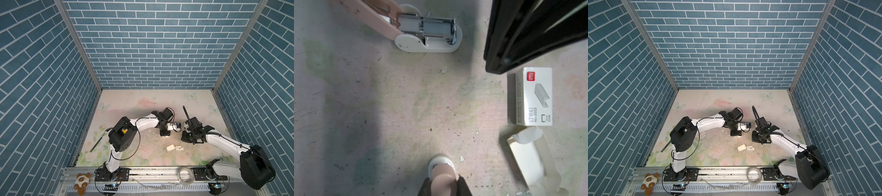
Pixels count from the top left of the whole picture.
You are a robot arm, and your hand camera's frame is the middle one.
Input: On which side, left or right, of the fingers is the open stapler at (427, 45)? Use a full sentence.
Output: To reach the open stapler at (427, 45), the hand has to go left.
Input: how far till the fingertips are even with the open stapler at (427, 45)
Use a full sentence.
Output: Measured along the approach axis, the fingertips are short of the open stapler at (427, 45) by 7 centimetres.
